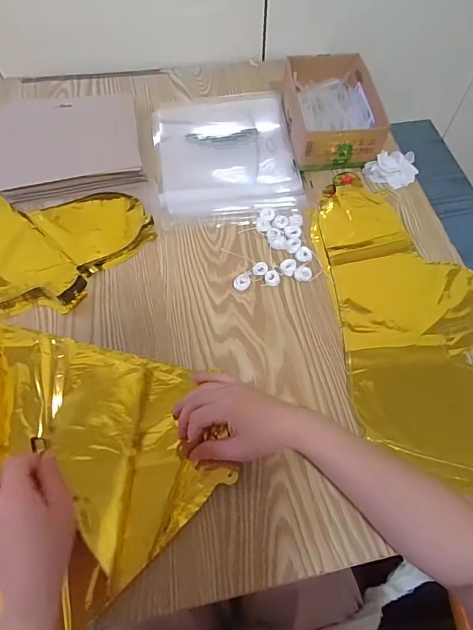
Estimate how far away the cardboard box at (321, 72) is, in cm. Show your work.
Edge pixels: (337, 54), (337, 168)
Real size ≈ 17.7 cm
Size in pixels = 168 - 54 = 114 px
Focal length ≈ 410 px
Depth = focal length * real size / size in pixels = 410 * 17.7 / 114 = 63.7 cm
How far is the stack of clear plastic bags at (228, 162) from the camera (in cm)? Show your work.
Edge pixels: (157, 154), (293, 154)
Real size ≈ 20.9 cm
Size in pixels = 293 - 157 = 136 px
Depth = focal length * real size / size in pixels = 410 * 20.9 / 136 = 63.0 cm
